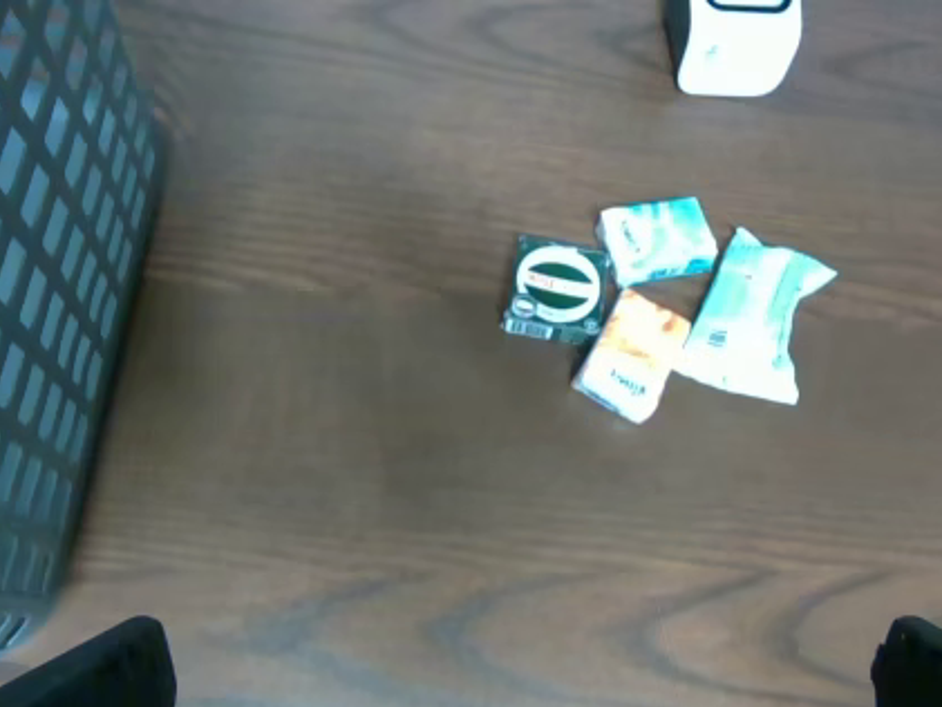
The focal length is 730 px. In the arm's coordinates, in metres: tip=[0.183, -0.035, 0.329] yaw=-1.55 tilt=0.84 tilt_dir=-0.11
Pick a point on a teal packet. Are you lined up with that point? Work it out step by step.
Teal packet: at (553, 312)
Spot straight below the gripper: (425, 680)
Offset right in the picture ≈ 0.070 m
Offset up in the picture ≈ 0.225 m
Picture right, in the arm's axes = (cos(yaw), sin(yaw)) = (cos(-1.55), sin(-1.55)) = (0.021, -1.000)
Picture up, in the arm's axes = (-sin(yaw), cos(yaw)) = (1.000, 0.021)
Move = offset right · picture right + offset up · picture up = 0.070 · (0.021, -1.000) + 0.225 · (1.000, 0.021) = (0.226, -0.065) m
Target = tip + move = (0.183, -0.035) + (0.226, -0.065) = (0.409, -0.100) m
Distance to move = √(0.226² + (-0.065)²) = 0.235 m
Lined up (within 0.02 m)? 0.235 ≥ 0.02, so no
